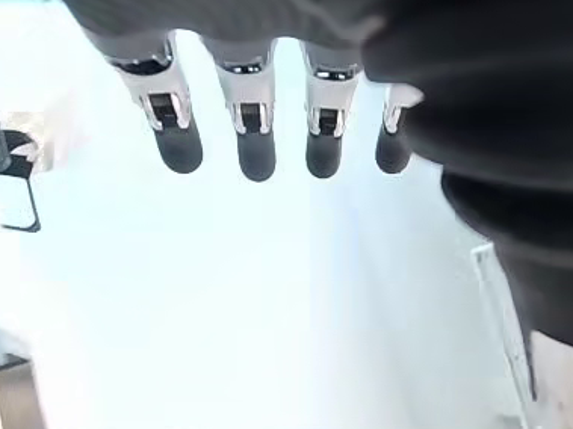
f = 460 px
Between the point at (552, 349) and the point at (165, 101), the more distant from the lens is the point at (165, 101).
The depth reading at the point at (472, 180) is 2.7 in.
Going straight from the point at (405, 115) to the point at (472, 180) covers 0.6 in.
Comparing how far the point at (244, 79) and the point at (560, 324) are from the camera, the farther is the point at (244, 79).
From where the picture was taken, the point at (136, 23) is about 3.6 in away.
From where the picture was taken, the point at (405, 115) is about 2.9 in away.
